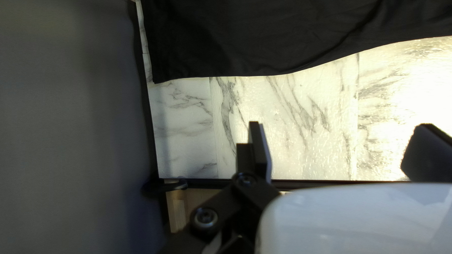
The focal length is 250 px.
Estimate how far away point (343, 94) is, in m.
0.513
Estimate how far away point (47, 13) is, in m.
0.397
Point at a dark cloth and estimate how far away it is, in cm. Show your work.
Location: (219, 38)
Endpoints: (148, 41), (399, 41)
Size in pixels = 399 - 148 = 251 px
True size ≈ 51.3 cm
Distance from the camera = focal length * true size / size in pixels = 250 * 51.3 / 251 = 51.1 cm
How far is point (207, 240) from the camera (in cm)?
8.8
